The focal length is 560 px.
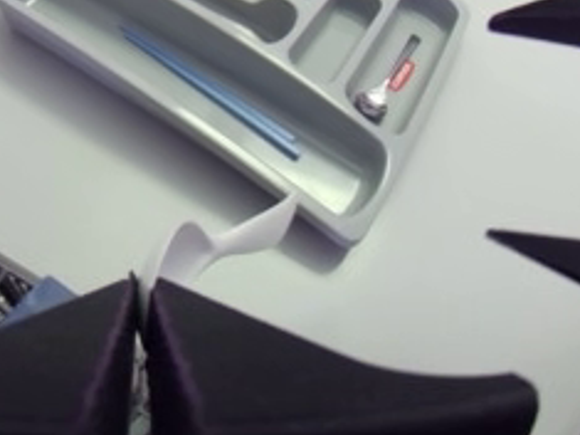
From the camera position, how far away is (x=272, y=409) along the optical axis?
1.76 inches

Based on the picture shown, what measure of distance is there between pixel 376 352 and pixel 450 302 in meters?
0.07

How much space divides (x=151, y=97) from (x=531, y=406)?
1.146 feet

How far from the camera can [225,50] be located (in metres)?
0.41

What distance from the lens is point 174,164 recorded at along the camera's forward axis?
401mm

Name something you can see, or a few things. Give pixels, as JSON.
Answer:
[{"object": "spoon", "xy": [225, 238]}]

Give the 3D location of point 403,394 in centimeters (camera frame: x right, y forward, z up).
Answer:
(1.1, 4.8, -1.6)

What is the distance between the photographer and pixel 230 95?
42.9 cm

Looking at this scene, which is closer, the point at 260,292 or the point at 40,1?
the point at 260,292

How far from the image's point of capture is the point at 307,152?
0.43 meters

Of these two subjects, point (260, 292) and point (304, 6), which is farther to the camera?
point (304, 6)

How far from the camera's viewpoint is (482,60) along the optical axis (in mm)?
521

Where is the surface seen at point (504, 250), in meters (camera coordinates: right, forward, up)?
(0.178, 0.436, -0.031)

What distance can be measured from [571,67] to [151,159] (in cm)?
46.2

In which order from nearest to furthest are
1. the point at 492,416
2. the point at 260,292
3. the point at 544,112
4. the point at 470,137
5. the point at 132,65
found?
the point at 492,416, the point at 260,292, the point at 132,65, the point at 470,137, the point at 544,112

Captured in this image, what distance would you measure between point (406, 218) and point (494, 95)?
0.571 ft

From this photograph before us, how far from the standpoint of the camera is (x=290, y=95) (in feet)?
1.37

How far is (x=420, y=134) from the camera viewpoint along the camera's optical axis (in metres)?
0.46
